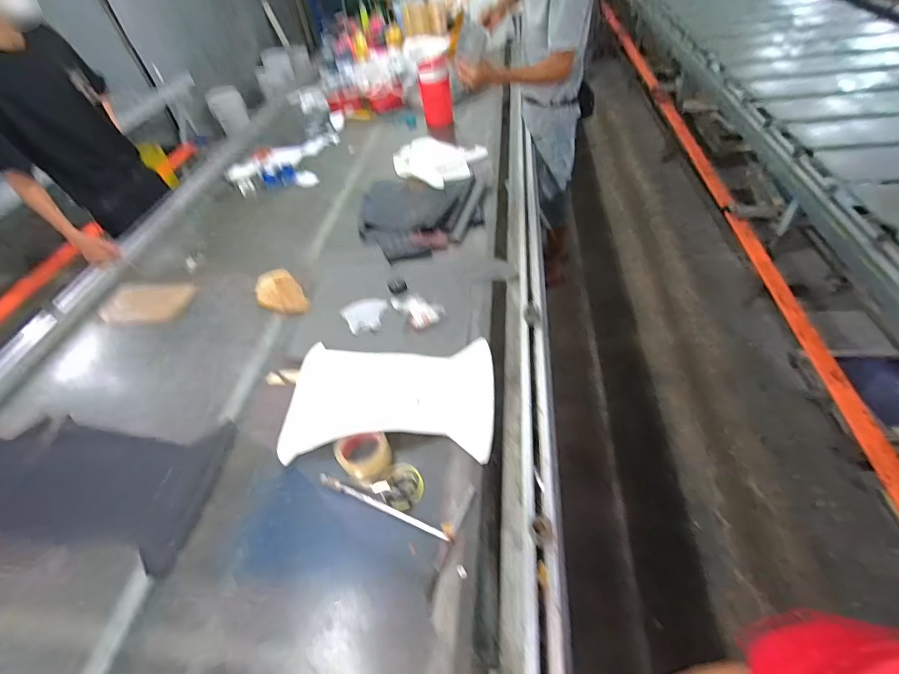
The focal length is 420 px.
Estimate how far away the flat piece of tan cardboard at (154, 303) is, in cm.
126.2
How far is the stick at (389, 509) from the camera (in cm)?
78.0
